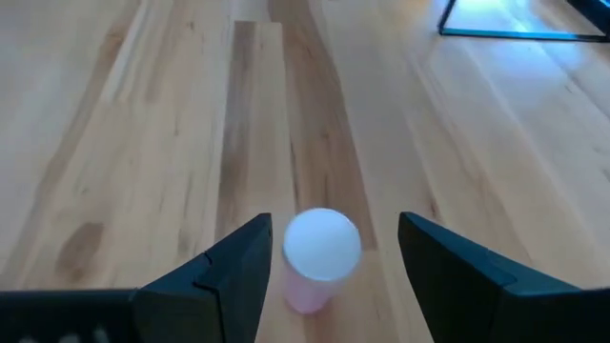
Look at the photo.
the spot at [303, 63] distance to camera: 0.261m
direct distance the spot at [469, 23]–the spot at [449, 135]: 0.185m
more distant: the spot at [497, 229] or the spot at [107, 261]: the spot at [497, 229]
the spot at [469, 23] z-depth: 0.332m
